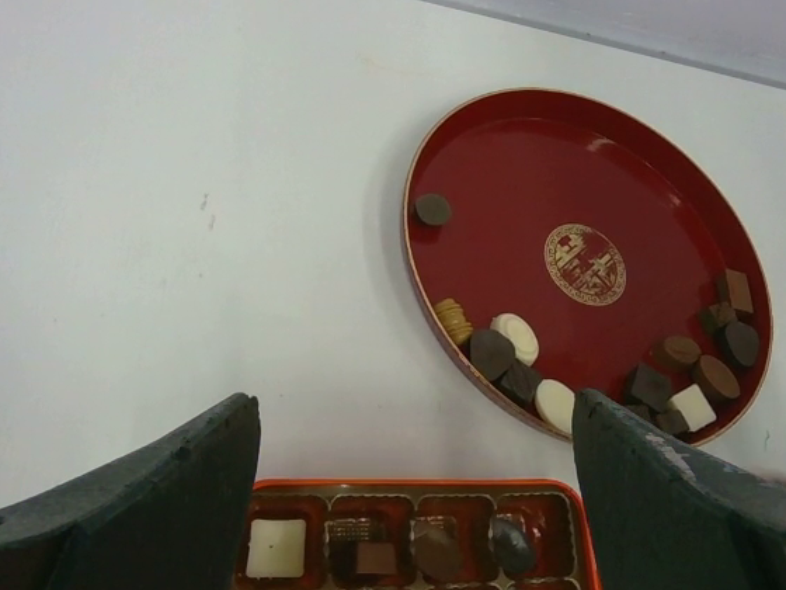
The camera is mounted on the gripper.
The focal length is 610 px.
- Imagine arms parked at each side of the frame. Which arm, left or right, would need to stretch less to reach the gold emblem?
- Right
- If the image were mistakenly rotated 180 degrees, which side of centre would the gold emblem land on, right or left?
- Left
